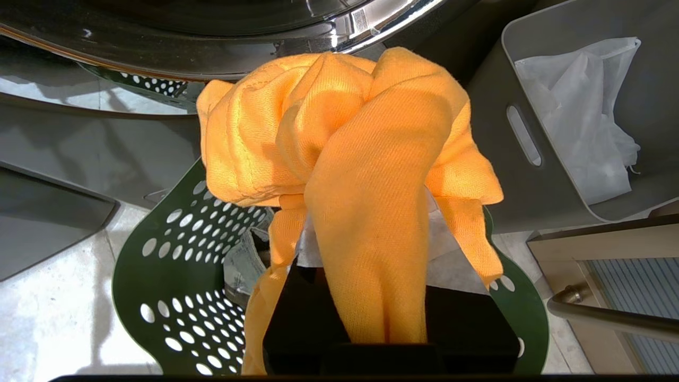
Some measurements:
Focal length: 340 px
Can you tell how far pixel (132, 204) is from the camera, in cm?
about 53cm
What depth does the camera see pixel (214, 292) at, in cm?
about 50cm
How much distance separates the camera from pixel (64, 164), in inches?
about 14in
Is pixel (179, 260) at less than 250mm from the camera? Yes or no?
no
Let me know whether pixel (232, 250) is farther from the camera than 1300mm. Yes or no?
no
